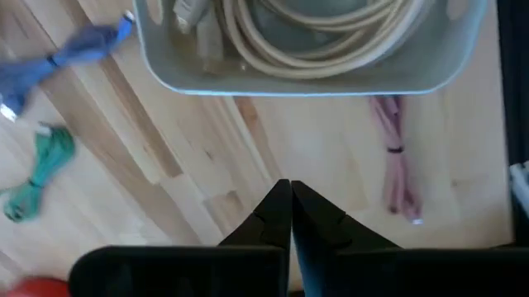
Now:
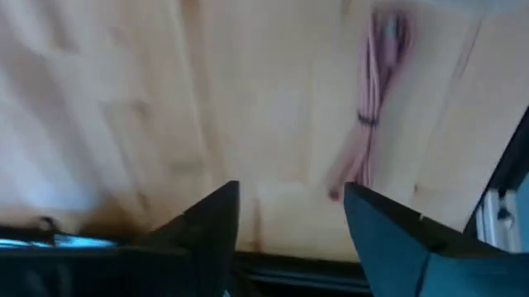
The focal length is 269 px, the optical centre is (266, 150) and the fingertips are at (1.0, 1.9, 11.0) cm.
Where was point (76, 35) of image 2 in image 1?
[179, 161]
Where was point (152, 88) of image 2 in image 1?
[238, 179]
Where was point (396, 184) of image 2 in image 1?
[437, 184]
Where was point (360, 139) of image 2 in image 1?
[395, 163]
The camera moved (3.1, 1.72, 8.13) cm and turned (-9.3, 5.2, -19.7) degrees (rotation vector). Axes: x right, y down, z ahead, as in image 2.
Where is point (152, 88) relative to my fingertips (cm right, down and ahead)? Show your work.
In image 1: (238, 179)
Lens distortion: small
With the camera's turn undone = (238, 179) rotated by (9.3, -5.2, 19.7) degrees = (213, 121)
Disparity in x = 213 − 152 = 61 px
Pixels from centre = 213 − 266 = -53 px
Depth = (focal length × move right − pixels from centre × move ahead) / disparity = (269 × 3.1 − (-53) × 8.13) / 61 = (833.9 − (-430.89)) / 61 = 1264.79 / 61 = 20.7 cm
Right of the camera = (x − centre x) × depth / focal length = (152 − 266) × 20.7 / 269 = -8.8 cm
Down from the camera = (y − centre y) × depth / focal length = (88 − 150) × 20.7 / 269 = -4.8 cm
Offset = (right, down, depth) − fingertips = (-8.8, -4.8, 20.7) − (1.0, 1.9, 11.0) = (-9.8, -6.7, 9.7) cm
Between the fingers? no
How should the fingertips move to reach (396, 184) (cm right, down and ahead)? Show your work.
In image 1: (437, 184)
Lens distortion: small
With the camera's turn undone = (437, 184) rotated by (9.3, -5.2, 19.7) degrees = (389, 188)
Disparity in x = 389 − 396 = -7 px, too small to triangulate
Depth ≈ 22.8 cm
Right of the camera = (x − centre x) × depth / focal length = (396 − 266) × 22.8 / 269 = 11.0 cm
Down from the camera = (y − centre y) × depth / focal length = (184 − 150) × 22.8 / 269 = 2.9 cm
Offset = (right, down, depth) − fingertips = (11.0, 2.9, 22.8) − (1.0, 1.9, 11.0) = (10.0, 1.0, 11.8) cm
Between the fingers? no
